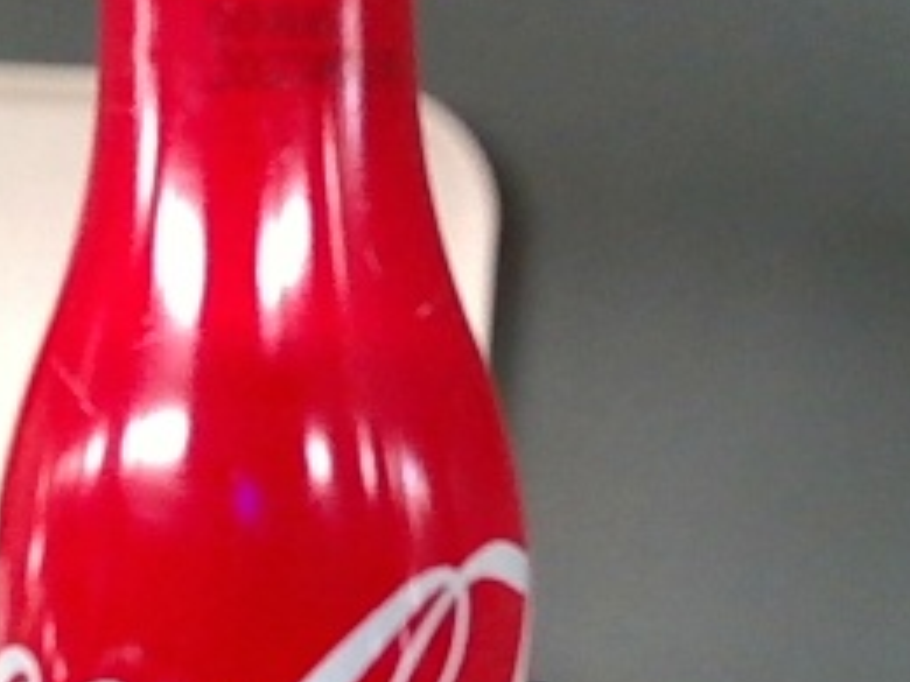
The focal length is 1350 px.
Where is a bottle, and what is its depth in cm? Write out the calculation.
Position in the image: (257, 494)
Endpoints: (26, 398), (495, 398)
Span in pixels = 495 - 26 = 469 px
Actual span ≈ 3.9 cm
Distance from the camera = focal length × actual span / span in pixels = 1350 × 3.9 / 469 = 11.2 cm
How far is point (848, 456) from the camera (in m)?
0.330
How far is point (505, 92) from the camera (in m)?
0.350
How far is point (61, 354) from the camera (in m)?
0.112
